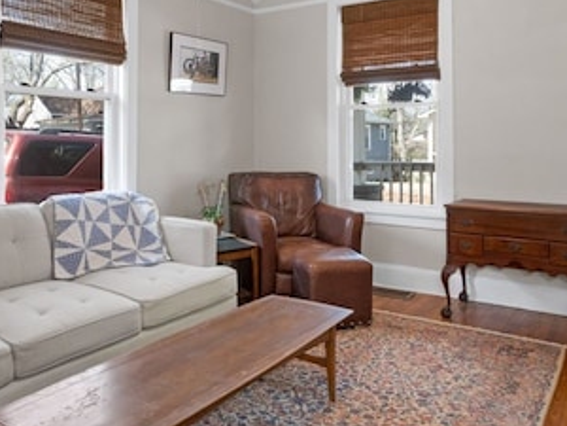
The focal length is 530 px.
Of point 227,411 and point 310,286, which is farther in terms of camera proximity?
point 310,286

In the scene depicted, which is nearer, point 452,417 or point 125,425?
point 125,425

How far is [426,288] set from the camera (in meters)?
4.15

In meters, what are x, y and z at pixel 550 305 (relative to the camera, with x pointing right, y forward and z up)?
(1.81, 3.67, -0.61)

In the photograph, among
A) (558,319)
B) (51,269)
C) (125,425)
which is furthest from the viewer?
(558,319)

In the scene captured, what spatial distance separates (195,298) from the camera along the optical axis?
2.86 meters

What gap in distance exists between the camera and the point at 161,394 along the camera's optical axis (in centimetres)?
167

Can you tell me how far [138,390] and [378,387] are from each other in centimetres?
130

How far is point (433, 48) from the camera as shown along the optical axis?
3.87 m

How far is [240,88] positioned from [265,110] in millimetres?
309

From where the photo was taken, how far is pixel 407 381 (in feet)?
8.70

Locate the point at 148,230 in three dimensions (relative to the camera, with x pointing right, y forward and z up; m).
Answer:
(-0.81, 3.17, -0.09)

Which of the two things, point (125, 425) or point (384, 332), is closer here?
point (125, 425)

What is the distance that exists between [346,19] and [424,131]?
1.13m

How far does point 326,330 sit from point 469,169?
2.16 m

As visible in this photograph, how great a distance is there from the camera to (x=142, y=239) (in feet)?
10.3

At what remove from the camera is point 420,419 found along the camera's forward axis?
2.31m

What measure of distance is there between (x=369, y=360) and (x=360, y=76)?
2326 millimetres

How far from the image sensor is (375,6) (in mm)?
4080

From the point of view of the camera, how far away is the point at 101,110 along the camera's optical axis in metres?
3.52

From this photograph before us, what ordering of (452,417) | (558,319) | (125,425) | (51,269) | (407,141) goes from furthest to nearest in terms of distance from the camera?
(407,141) > (558,319) > (51,269) > (452,417) > (125,425)

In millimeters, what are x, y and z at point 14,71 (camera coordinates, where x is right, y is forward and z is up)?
(-1577, 2993, 837)

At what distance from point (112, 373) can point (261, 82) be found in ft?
11.2
